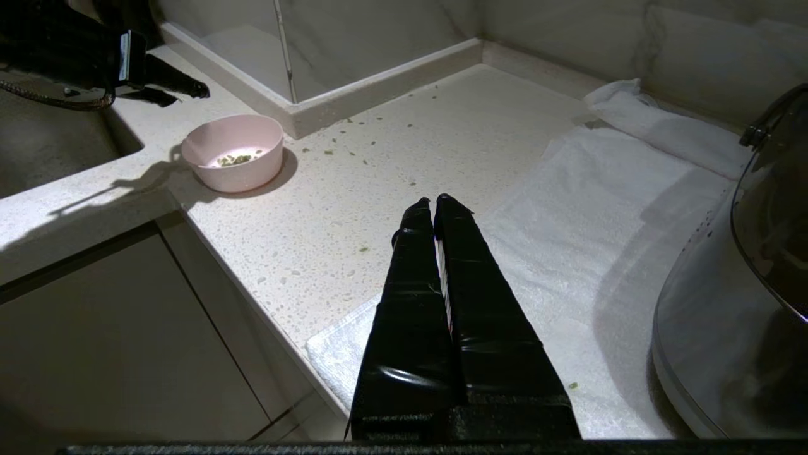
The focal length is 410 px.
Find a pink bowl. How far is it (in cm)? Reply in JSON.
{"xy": [228, 134], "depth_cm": 54.4}
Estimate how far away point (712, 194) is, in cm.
46.5
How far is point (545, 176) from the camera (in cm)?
50.6
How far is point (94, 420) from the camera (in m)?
0.64
